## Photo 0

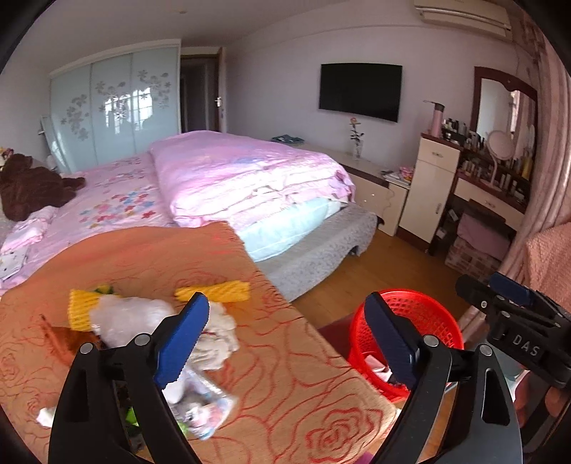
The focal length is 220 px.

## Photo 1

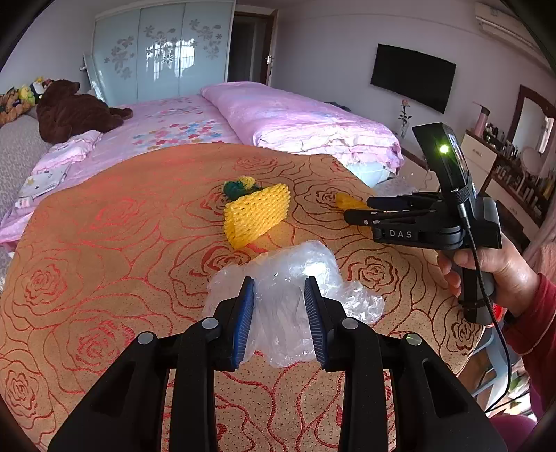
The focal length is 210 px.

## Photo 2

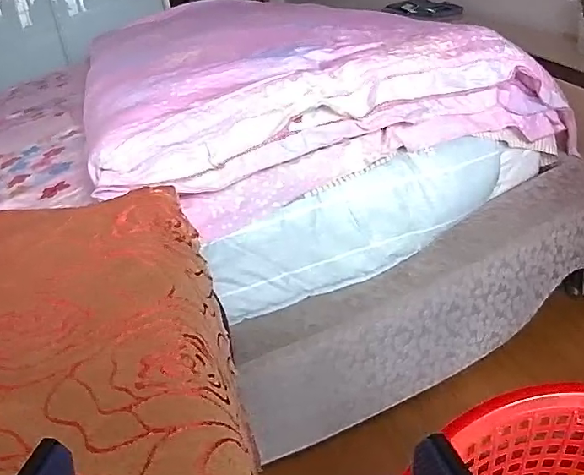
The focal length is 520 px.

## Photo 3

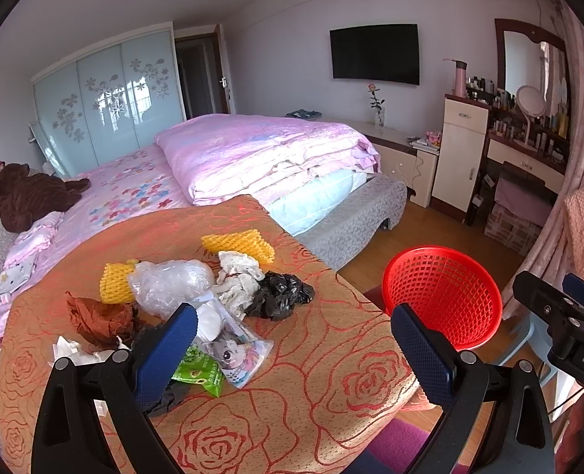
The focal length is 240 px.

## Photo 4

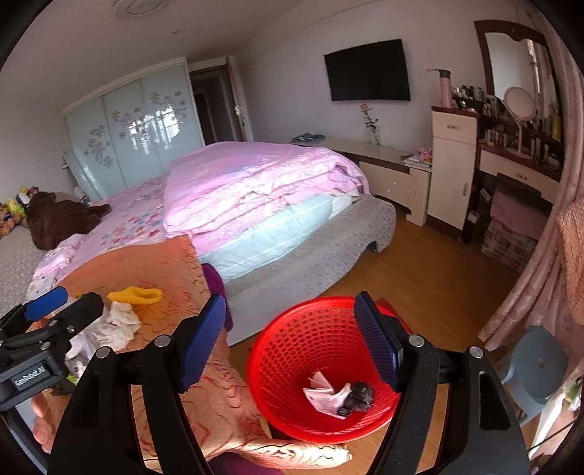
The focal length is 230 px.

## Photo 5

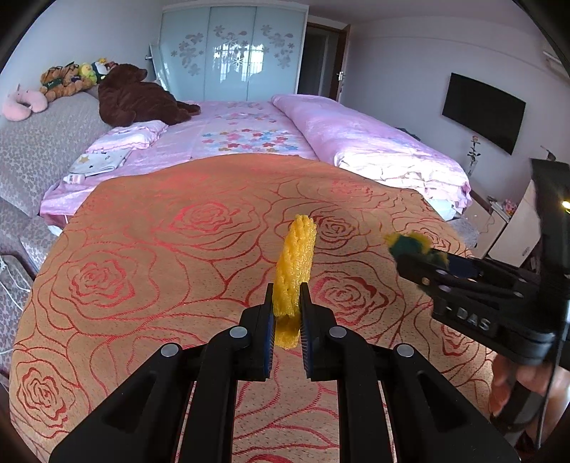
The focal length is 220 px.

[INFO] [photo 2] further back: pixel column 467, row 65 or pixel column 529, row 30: pixel column 529, row 30
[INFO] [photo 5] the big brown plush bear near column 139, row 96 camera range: 88.5cm
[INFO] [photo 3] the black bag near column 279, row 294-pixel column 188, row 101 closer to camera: the black bag near column 279, row 294
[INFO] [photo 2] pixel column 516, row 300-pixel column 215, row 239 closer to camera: pixel column 215, row 239
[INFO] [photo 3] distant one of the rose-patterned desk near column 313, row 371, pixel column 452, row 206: pixel column 452, row 206
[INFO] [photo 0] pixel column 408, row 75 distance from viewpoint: 120.4cm
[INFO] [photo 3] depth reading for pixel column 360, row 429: 14.1cm
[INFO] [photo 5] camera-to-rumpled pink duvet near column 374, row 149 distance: 64.7cm
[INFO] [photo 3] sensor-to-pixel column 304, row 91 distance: 242.1cm
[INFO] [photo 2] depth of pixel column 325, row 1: 347.0cm
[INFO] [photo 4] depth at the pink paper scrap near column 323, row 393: 30.0cm
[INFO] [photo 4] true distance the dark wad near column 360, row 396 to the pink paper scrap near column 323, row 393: 6.2cm
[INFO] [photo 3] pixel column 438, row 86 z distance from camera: 127.1cm
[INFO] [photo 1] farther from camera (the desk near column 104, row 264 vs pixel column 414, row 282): pixel column 414, row 282
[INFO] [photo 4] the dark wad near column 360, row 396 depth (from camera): 29.1cm
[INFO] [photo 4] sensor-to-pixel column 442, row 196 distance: 110.9cm
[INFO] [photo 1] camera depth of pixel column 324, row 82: 239.7cm
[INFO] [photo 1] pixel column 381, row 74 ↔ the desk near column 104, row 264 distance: 251.2cm
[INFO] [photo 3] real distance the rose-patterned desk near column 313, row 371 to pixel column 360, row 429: 6.9cm
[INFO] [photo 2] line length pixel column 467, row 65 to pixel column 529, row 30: 133.6cm
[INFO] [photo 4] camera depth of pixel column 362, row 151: 164.7cm
